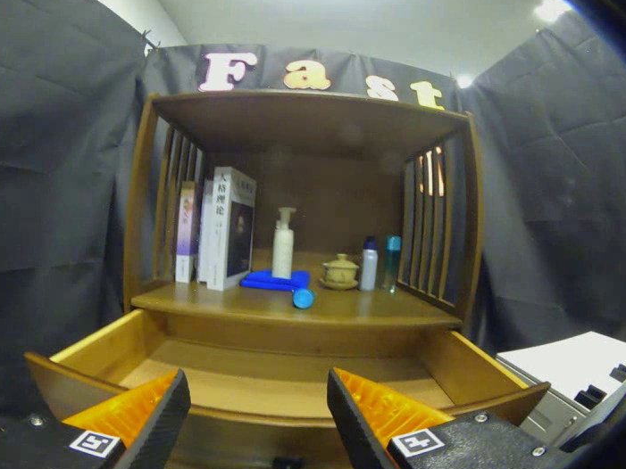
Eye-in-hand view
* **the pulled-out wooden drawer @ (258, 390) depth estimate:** 14.2 inches
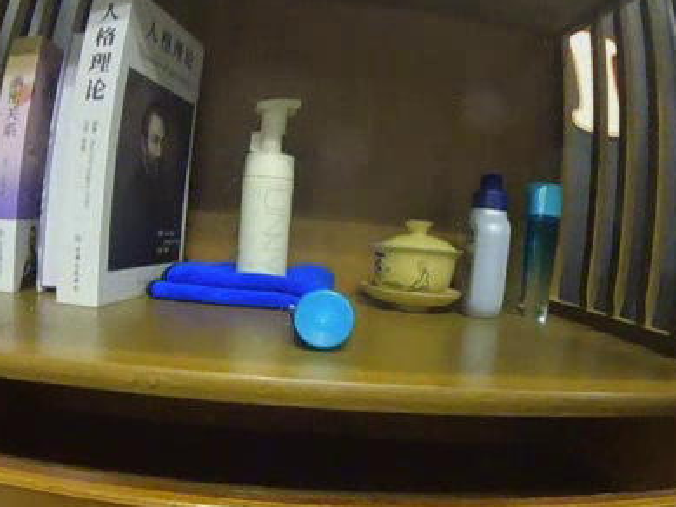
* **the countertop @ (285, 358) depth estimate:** 10.6 inches
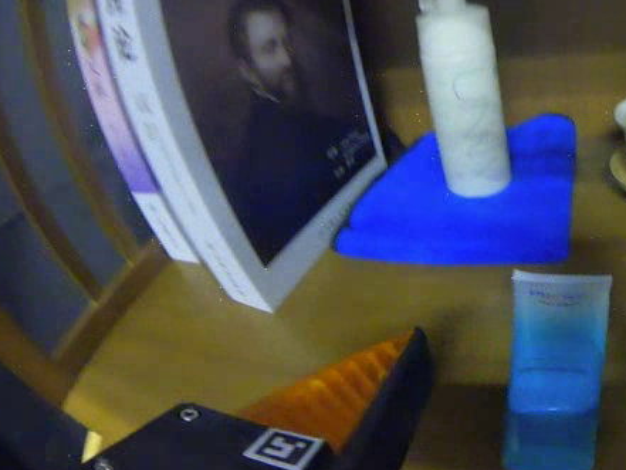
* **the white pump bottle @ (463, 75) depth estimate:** 8.9 inches
